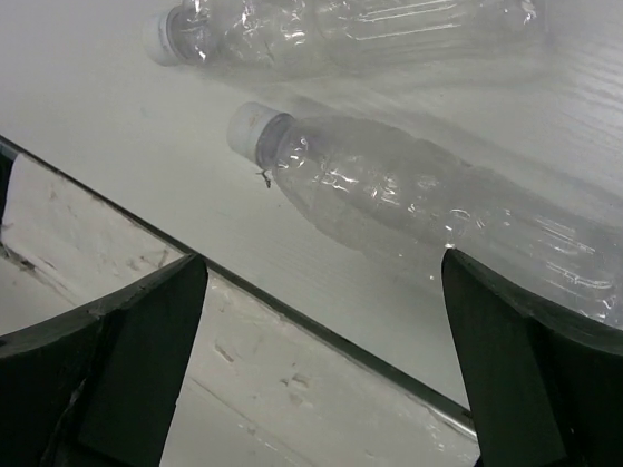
Say how far the tool tip is from the labelled bottle at x=382, y=191. Answer in cm. Number only. 11.0
